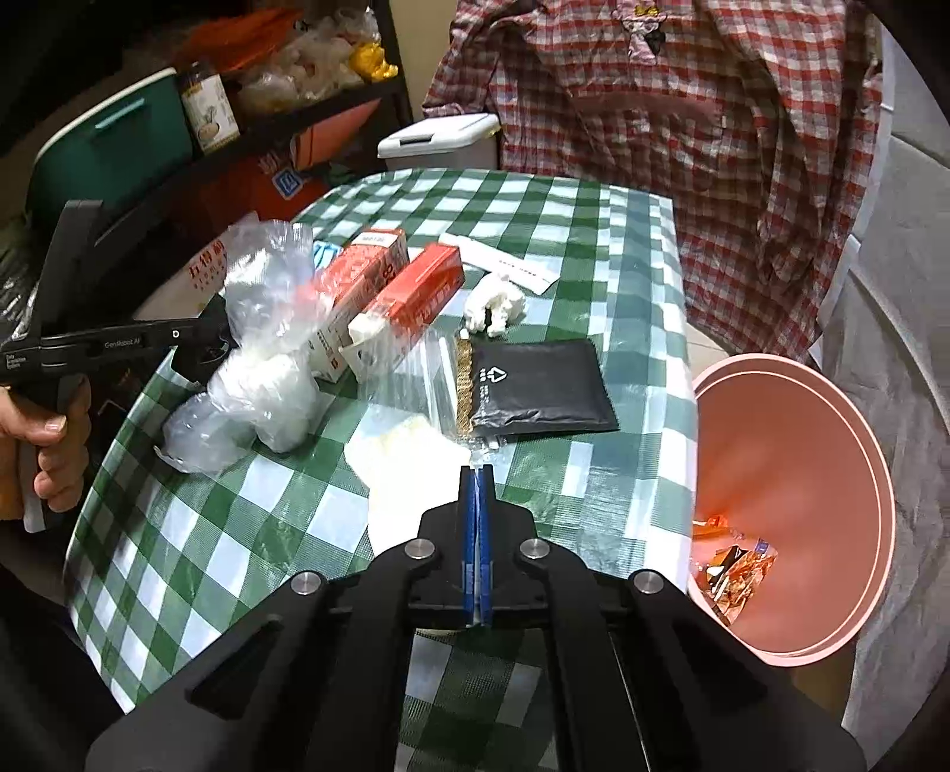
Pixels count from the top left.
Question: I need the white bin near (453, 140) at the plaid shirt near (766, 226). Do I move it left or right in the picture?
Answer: right

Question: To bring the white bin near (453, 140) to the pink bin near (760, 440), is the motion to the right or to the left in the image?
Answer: right

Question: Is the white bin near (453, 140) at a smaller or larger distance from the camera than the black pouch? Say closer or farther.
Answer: farther

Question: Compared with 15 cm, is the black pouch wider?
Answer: nope

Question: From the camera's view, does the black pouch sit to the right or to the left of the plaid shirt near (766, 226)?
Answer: left

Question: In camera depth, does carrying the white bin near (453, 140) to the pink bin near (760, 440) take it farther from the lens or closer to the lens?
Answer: closer

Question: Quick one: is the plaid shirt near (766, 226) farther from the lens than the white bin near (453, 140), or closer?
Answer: closer

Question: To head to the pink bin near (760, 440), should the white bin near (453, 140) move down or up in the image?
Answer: down

